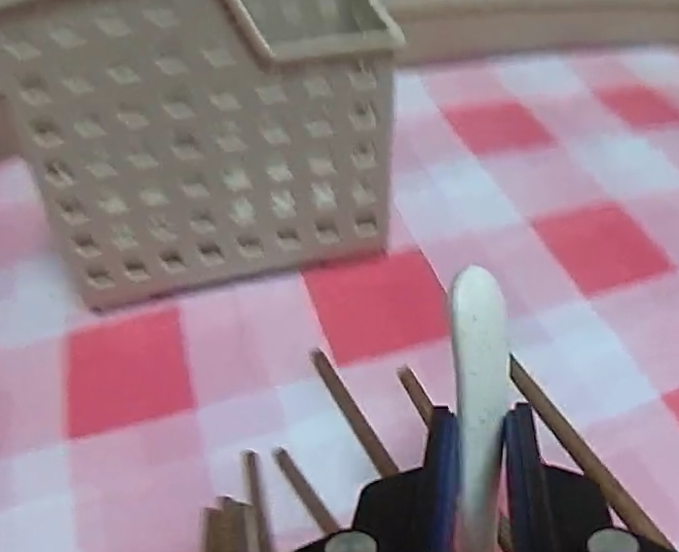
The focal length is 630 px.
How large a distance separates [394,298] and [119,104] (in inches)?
5.43

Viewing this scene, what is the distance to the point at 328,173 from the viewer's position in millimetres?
250

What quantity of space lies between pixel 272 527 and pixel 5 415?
0.417 ft

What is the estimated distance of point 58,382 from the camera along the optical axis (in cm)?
24.8

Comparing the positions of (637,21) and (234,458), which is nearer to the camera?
(234,458)

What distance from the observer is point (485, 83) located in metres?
0.405

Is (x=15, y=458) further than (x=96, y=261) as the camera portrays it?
No

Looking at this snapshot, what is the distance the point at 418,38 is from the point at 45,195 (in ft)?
0.878

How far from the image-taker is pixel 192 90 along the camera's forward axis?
21.2cm

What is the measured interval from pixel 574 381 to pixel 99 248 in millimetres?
198

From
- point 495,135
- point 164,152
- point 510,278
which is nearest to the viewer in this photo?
point 164,152

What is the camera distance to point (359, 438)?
22.2cm

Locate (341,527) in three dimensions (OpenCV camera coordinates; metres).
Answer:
(-0.002, 0.082, 0.197)

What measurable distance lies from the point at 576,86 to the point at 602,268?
0.188 m

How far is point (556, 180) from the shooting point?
326 mm

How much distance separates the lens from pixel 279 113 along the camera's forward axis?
22.5 centimetres

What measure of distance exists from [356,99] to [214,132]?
2.12 inches

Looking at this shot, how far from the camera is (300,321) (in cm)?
26.4

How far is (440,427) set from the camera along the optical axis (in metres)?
0.112

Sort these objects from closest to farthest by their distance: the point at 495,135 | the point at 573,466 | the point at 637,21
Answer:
the point at 573,466, the point at 495,135, the point at 637,21

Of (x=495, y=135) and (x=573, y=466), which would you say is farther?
(x=495, y=135)

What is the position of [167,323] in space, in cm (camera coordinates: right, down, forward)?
(-7.5, 2.0, 26.8)

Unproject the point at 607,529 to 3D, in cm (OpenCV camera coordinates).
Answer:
(3.5, 3.5, 7.6)
